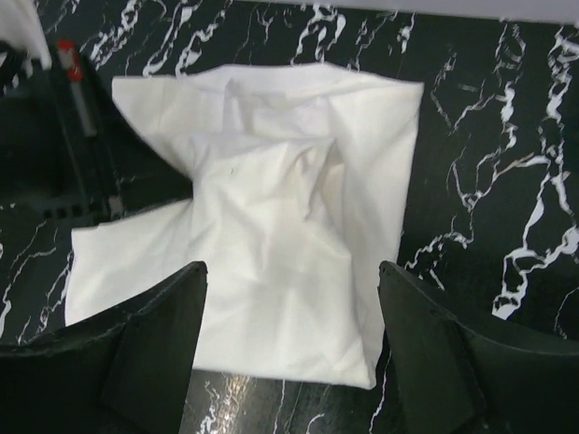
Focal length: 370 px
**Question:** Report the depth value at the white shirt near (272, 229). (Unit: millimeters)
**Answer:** 245 mm

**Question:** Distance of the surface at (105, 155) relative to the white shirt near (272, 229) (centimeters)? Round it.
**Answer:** 11 cm

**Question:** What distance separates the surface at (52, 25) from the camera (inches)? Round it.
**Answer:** 18 in

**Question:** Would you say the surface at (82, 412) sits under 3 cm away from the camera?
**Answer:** No

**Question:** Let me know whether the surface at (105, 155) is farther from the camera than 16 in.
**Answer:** No

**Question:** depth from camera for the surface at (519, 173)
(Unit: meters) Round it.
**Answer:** 0.28 m

